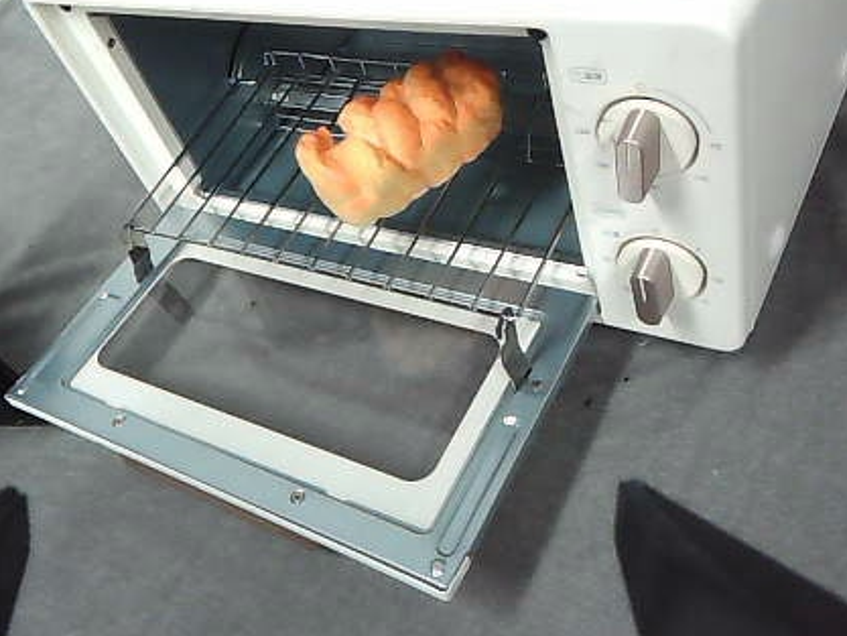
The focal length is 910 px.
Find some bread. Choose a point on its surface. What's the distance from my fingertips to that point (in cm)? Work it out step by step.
Where the fingertips would meet: at (328, 513), depth ≈ 12.3 cm
Bread: at (433, 118), depth ≈ 44.1 cm
Forward = object depth - fingertip depth = 44.1 - 12.3 = 31.8 cm
Right of the fingertips ≈ 5.3 cm
Down from the fingertips ≈ -11.4 cm
Distance = √(forward² + right² + down²) = √(31.8² + 5.3² + (-11.4)²) = 34.2 cm
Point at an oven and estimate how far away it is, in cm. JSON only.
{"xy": [342, 378], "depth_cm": 51.0}
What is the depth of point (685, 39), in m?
0.300
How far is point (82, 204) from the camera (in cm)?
69.8
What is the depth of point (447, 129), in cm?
44.2
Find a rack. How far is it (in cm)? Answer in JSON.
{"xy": [464, 250], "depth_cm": 47.5}
